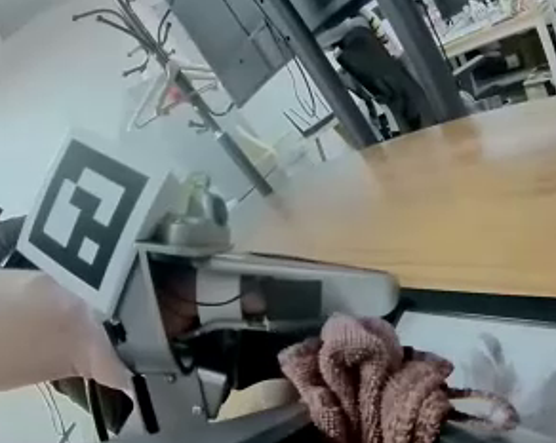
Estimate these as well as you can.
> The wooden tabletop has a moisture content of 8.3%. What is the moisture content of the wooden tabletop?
The wooden tabletop's moisture content is 8.3%.
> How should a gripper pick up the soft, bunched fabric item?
Pinch a raised fold gently but firmly, then lift slowly so that it doesn't slip or snag.
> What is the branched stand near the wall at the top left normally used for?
It is normally used for hanging coats, hats and bags.
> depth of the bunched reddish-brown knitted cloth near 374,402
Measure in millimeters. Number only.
74
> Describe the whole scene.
A gripper with a black-and-white square marker on it is held over a bunched reddish-brown cloth. Behind it are a light wooden tabletop, a coat stand against a pale wall, and some dark furniture and cluttered surfaces. A person's bare arm or hand appears at the left edge.
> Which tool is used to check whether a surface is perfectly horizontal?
A spirit level
